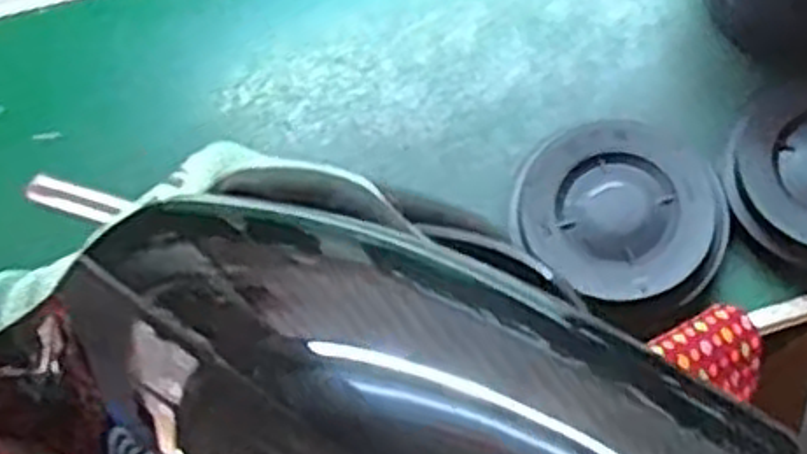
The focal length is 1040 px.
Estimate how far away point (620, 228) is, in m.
0.576
